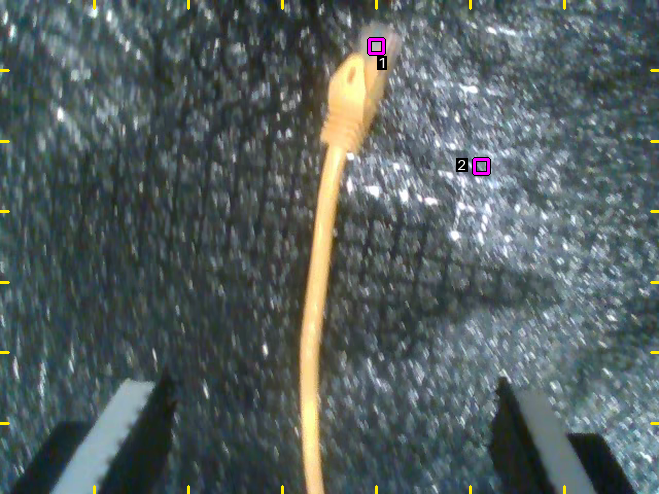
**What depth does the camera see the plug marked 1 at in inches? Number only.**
7.5

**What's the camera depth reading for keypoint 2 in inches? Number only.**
7.8

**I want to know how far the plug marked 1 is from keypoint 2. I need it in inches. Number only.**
1.9

